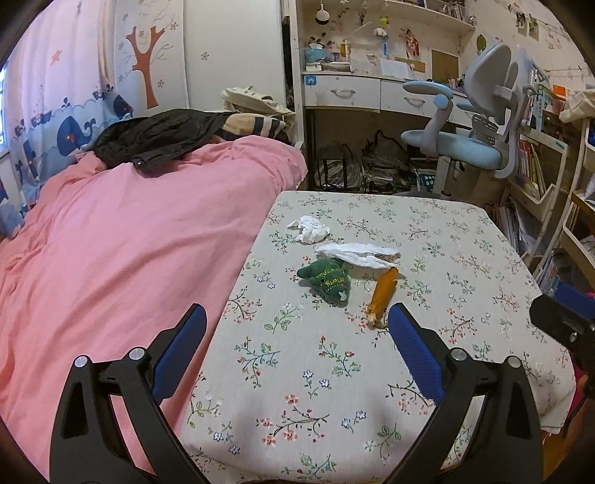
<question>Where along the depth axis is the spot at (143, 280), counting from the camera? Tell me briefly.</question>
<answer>21.8 centimeters from the camera.</answer>
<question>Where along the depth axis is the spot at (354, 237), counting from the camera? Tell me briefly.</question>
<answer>36.2 centimeters from the camera.</answer>
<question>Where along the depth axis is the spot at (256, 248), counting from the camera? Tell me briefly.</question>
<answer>34.2 centimeters from the camera.</answer>
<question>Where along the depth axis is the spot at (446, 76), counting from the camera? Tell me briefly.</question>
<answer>112.8 centimeters from the camera.</answer>
